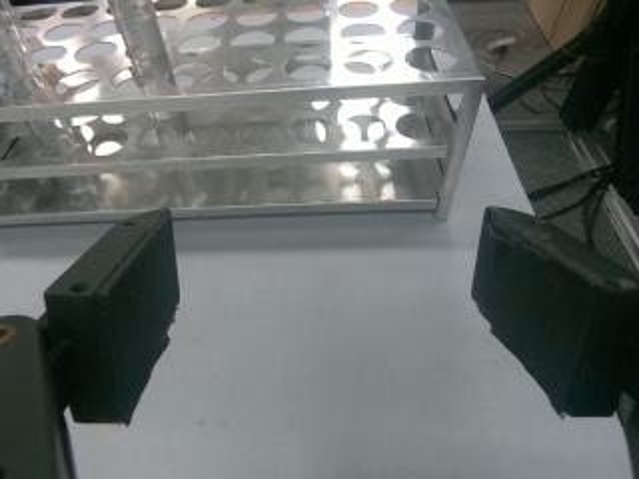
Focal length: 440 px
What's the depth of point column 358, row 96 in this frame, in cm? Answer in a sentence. Measured from the camera, point column 358, row 96 is 16.4cm away.
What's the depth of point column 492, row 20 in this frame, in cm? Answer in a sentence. Measured from the camera, point column 492, row 20 is 186.5cm away.
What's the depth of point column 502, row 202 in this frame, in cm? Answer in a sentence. Measured from the camera, point column 502, row 202 is 22.6cm away.
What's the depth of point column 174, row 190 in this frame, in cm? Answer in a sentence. Measured from the camera, point column 174, row 190 is 22.4cm away.
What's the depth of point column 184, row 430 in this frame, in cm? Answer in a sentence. Measured from the camera, point column 184, row 430 is 15.5cm away.
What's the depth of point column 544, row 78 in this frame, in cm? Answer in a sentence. Measured from the camera, point column 544, row 78 is 129.4cm away.
